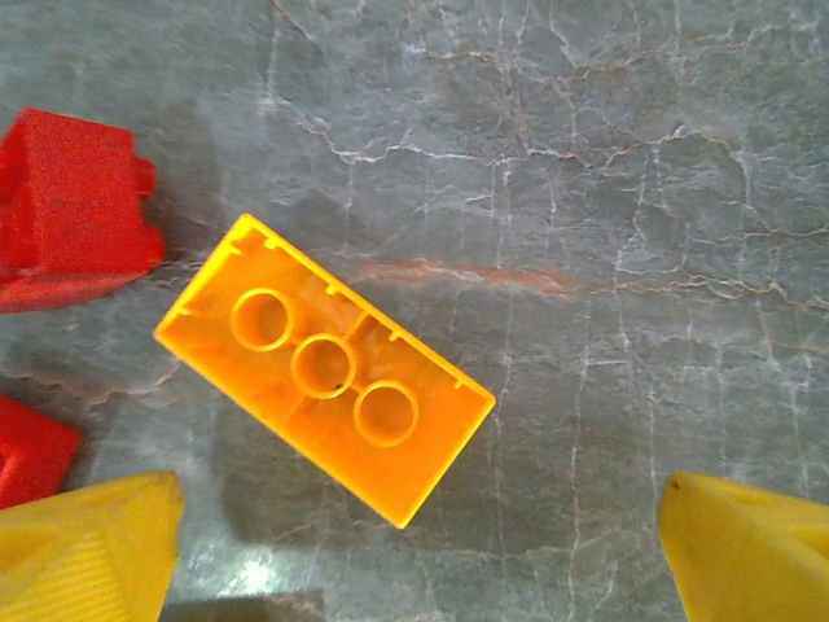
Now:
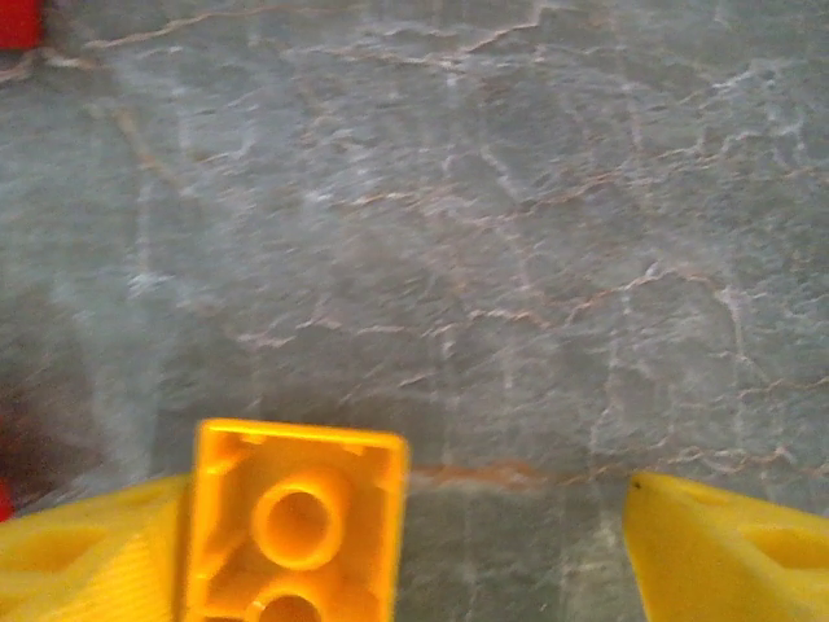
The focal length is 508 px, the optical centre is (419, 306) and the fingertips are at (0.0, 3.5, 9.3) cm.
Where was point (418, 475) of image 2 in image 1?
[473, 274]
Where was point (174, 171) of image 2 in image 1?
[303, 20]
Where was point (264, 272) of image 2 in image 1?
[366, 104]
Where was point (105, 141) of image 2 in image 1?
out of view
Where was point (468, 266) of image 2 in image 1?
[529, 113]
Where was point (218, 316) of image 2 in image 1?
[325, 135]
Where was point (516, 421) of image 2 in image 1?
[556, 239]
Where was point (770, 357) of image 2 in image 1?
[772, 208]
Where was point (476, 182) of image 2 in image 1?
[542, 48]
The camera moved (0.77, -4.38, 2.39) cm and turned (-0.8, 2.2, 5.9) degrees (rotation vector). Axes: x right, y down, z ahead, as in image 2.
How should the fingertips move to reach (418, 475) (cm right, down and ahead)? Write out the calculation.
Same point in image 1: (473, 274)
Lens distortion: small
With the camera's turn undone = (473, 274) rotated by (0.8, -2.2, -5.9) degrees = (449, 263)
Shift in y = 263 - 475 = -212 px
Pixels from centre = 263 - 306 = -43 px
Depth = (focal length * move down - pixels from centre * move ahead) / shift = (508 * (-4.38) - (-43) * 2.39) / (-212) = (-2225.04 - (-102.77)) / (-212) = -2122.27 / (-212) = 10.0 cm
Right of the camera = (x - centre x) * depth / focal length = (418 - 419) * 10.0 / 508 = 0.0 cm
Down from the camera = (y - centre y) * depth / focal length = (475 - 306) * 10.0 / 508 = 3.3 cm
Offset = (right, down, depth) - fingertips = (0.0, 3.3, 10.0) - (0.0, 3.5, 9.3) = (0.0, -0.2, 0.7) cm
Would closing now pinch that exact spot? maybe
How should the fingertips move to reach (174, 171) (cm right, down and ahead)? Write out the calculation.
Same point in image 1: (303, 20)
Lens distortion: small
With the camera's turn undone = (303, 20) rotated by (0.8, -2.2, -5.9) degrees = (251, 22)
Shift in y = 22 - 171 = -149 px
Pixels from centre = 22 - 306 = -284 px
Depth = (focal length * move down - pixels from centre * move ahead) / shift = (508 * (-4.38) - (-284) * 2.39) / (-149) = (-2225.04 - (-678.76)) / (-149) = -1546.28 / (-149) = 10.4 cm
Right of the camera = (x - centre x) * depth / focal length = (174 - 419) * 10.4 / 508 = -5.0 cm
Down from the camera = (y - centre y) * depth / focal length = (171 - 306) * 10.4 / 508 = -2.8 cm
Offset = (right, down, depth) - fingertips = (-5.0, -2.8, 10.4) - (0.0, 3.5, 9.3) = (-5.0, -6.3, 1.1) cm
Would closing now pinch that exact spot? no
